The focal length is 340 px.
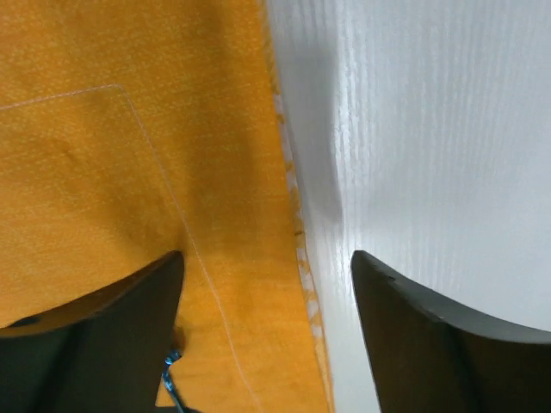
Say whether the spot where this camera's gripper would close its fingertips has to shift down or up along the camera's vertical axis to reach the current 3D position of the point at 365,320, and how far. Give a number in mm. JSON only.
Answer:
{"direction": "down", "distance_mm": 22}

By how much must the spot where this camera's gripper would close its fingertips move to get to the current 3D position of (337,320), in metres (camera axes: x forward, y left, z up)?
(0.044, -0.040, -0.044)

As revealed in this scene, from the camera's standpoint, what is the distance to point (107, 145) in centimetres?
12.0

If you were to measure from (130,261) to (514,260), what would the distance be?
0.648ft

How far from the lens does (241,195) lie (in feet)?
0.45

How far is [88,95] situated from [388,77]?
0.10 metres

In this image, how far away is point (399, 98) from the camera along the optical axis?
0.12 metres

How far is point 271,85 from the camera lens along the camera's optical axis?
11.5 centimetres

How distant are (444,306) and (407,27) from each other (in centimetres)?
8.8

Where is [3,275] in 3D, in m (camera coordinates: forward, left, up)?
(0.146, 0.119, -0.029)

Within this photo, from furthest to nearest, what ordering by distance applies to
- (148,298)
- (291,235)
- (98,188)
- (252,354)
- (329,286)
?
(252,354), (329,286), (291,235), (98,188), (148,298)

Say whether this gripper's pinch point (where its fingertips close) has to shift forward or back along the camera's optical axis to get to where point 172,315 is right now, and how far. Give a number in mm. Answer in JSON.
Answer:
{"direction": "back", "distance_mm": 19}

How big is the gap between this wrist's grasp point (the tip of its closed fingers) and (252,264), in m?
0.01

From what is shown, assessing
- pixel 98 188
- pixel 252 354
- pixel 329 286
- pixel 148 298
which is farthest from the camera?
pixel 252 354

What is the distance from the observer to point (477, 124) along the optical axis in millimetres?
133

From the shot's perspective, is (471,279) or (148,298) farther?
(471,279)

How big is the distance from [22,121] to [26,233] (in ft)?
0.16

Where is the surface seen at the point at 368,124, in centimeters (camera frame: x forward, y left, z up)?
(12.8, -3.5, 3.2)

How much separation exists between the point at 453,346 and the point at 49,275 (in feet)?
0.52

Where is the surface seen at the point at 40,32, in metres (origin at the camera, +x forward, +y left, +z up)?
(0.098, 0.069, 0.052)

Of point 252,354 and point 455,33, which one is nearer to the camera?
point 455,33

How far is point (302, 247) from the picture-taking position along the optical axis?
0.514ft

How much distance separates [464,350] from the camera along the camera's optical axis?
0.205 ft

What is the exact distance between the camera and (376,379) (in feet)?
0.38

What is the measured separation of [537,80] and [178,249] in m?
0.16

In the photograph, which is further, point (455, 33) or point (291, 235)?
point (291, 235)

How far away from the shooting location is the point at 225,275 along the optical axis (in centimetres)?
16.0
